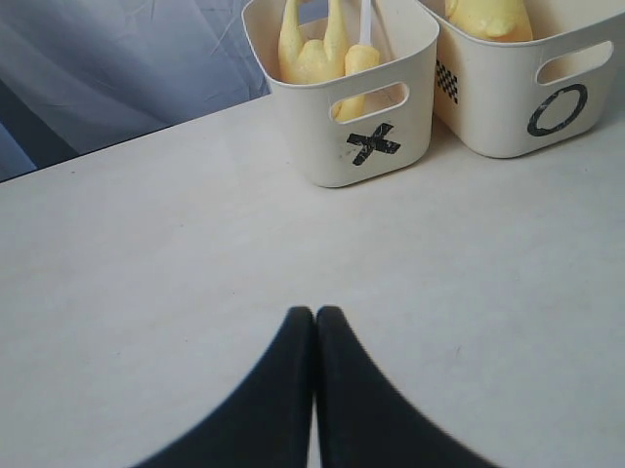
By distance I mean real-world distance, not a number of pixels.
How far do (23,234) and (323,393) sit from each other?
2.023ft

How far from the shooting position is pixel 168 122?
3.036 feet

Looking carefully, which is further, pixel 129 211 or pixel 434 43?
pixel 129 211

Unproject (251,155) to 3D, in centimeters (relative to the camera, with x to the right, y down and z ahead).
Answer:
(-7.7, -7.2, 61.7)

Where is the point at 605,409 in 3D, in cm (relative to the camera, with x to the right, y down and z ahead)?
(20.7, 14.0, 34.1)

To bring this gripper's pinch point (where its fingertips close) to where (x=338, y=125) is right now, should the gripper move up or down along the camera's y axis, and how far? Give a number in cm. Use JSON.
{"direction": "up", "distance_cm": 11.6}

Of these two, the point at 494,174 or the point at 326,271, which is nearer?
the point at 326,271

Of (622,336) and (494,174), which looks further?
(494,174)

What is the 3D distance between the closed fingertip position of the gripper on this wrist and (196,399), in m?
0.323

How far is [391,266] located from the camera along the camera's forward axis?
0.458 m

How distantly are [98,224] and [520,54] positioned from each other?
1.606 ft

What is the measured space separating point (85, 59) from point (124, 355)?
57.4 cm

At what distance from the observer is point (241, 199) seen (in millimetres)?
563

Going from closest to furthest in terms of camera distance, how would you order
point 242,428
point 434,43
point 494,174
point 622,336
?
point 242,428 < point 622,336 < point 434,43 < point 494,174

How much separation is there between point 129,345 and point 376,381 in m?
0.421

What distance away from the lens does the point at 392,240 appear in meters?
0.480

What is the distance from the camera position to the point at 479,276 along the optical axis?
433 millimetres

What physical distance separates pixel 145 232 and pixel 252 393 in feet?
1.676

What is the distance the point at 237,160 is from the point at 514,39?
0.344m

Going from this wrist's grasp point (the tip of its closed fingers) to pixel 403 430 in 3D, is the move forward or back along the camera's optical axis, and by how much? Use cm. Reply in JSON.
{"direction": "back", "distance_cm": 5.2}

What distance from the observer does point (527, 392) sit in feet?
1.176

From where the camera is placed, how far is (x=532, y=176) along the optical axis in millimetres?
504

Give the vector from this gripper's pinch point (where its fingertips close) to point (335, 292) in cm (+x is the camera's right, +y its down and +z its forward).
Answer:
(2.1, 4.4, 33.0)

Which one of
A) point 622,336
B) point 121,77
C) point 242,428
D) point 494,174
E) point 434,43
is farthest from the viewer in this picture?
point 121,77

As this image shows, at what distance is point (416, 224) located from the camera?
488 mm

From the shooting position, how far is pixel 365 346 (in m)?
0.406

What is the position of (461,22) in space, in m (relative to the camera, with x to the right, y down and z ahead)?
(0.166, -0.209, 0.535)
